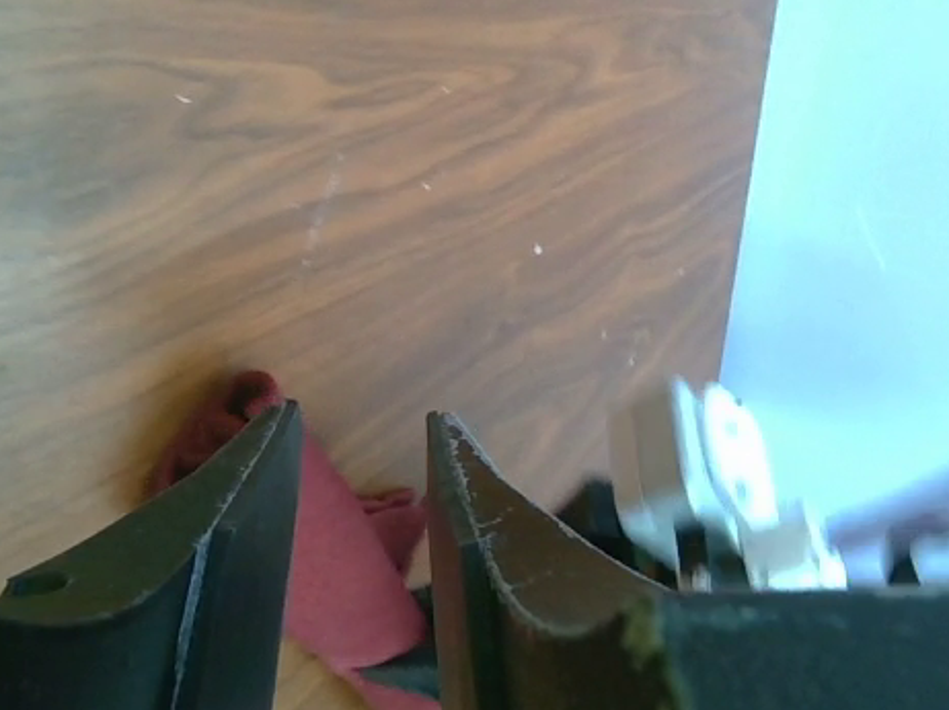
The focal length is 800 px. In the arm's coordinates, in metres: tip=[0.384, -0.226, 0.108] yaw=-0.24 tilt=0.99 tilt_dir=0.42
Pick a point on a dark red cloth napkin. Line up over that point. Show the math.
Dark red cloth napkin: at (354, 612)
Going straight down, the gripper lands at: (81, 311)
Gap right in the picture ~ 0.070 m
Gap up in the picture ~ -0.123 m
Picture right, in the arm's axes = (cos(yaw), sin(yaw)) = (cos(-0.24), sin(-0.24)) = (0.971, -0.238)
Picture up, in the arm's axes = (-sin(yaw), cos(yaw)) = (0.238, 0.971)
Move = gap right * picture right + gap up * picture up = 0.070 * (0.971, -0.238) + (-0.123) * (0.238, 0.971) = (0.039, -0.136) m
Goal = tip + move = (0.384, -0.226) + (0.039, -0.136) = (0.423, -0.362) m
Distance to move = sqrt(0.039**2 + (-0.136)**2) = 0.141 m
Already lined up (within 0.02 m)? 0.141 >= 0.02, so no
